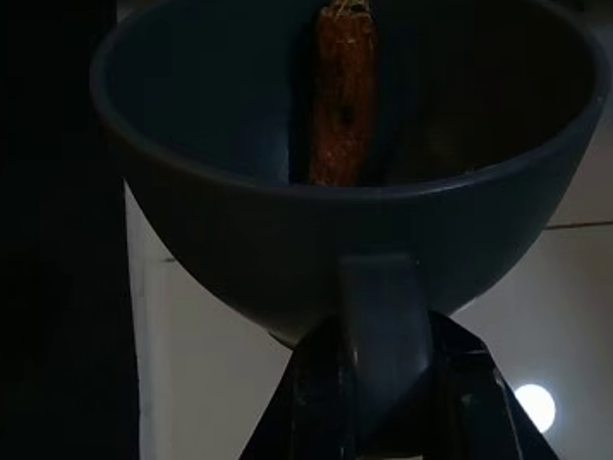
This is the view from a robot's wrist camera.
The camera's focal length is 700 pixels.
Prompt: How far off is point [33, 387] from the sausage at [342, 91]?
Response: 57.0 cm

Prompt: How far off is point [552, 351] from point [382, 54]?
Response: 57.5 cm

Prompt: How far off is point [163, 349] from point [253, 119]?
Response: 52.4 cm

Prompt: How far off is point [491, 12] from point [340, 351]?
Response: 11.0 cm

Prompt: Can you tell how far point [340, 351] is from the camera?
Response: 9.1 cm

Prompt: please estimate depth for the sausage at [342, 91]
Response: 18.0 cm

